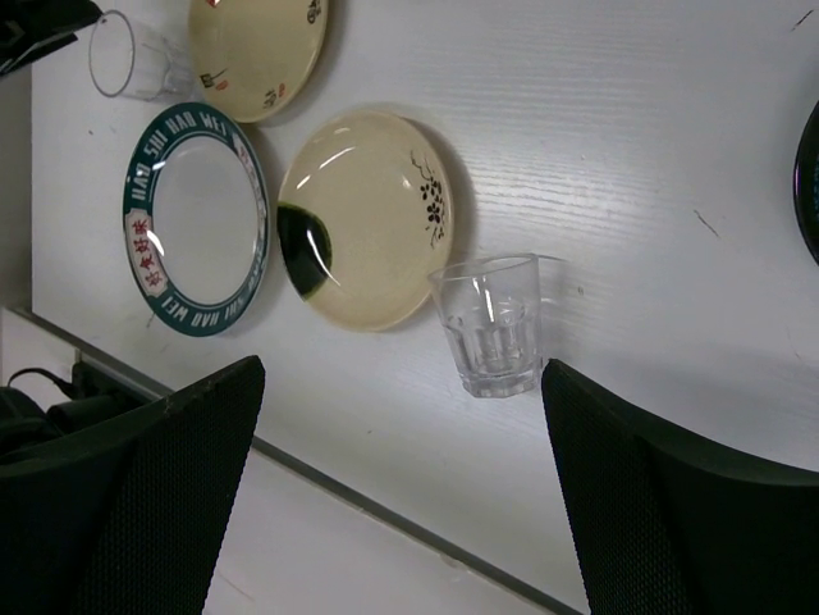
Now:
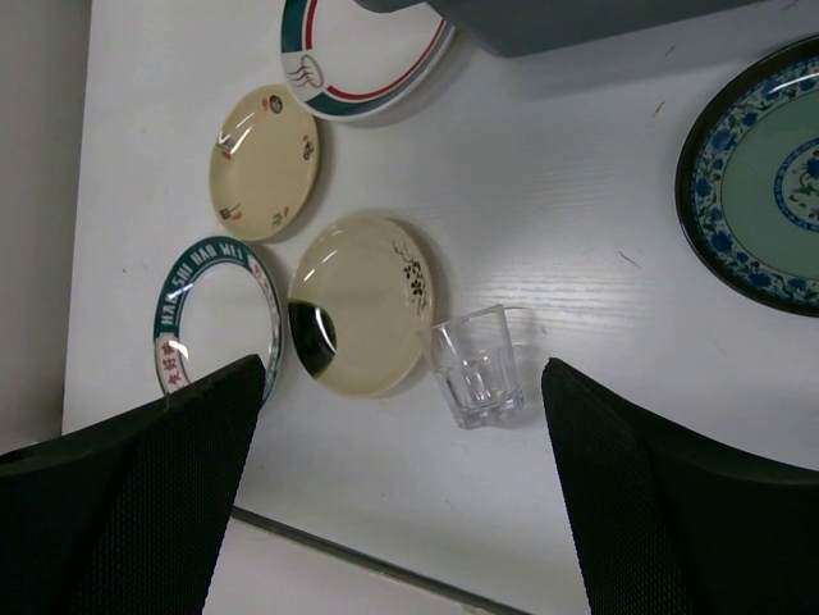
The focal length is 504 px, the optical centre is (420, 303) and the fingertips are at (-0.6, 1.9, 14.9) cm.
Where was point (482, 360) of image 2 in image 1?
[502, 322]
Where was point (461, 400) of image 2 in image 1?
[471, 361]
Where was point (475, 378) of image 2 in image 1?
[491, 341]
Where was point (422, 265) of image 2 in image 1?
[444, 187]
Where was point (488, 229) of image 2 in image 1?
[532, 153]
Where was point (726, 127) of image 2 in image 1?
out of view
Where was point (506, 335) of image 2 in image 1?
[535, 288]
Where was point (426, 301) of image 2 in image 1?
[444, 232]
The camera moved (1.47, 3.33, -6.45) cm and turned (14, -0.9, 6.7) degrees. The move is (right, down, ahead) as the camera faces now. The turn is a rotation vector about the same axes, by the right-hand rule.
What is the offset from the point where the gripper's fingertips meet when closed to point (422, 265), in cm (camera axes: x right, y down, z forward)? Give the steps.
Same point in image 1: (444, 187)
Lens distortion: small
Without the rotation = (444, 187) rotated by (-14, 0.9, -6.7) degrees = (445, 309)
Disparity in y = 309 - 265 = 44 px
Pixels from centre = 309 - 303 = 6 px
Depth = (focal length · move down - pixels from centre · move ahead) / disparity = (504 · 3.33 - 6 · (-6.45)) / 44 = (1678.32 - (-38.7)) / 44 = 1717.02 / 44 = 39.0 cm
Right of the camera = (x - centre x) · depth / focal length = (422 - 420) · 39.0 / 504 = 0.2 cm
Down from the camera = (y - centre y) · depth / focal length = (265 - 303) · 39.0 / 504 = -2.9 cm
Offset = (right, down, depth) - fingertips = (0.2, -2.9, 39.0) - (-0.6, 1.9, 14.9) = (0.8, -4.8, 24.1) cm
Between the fingers? no
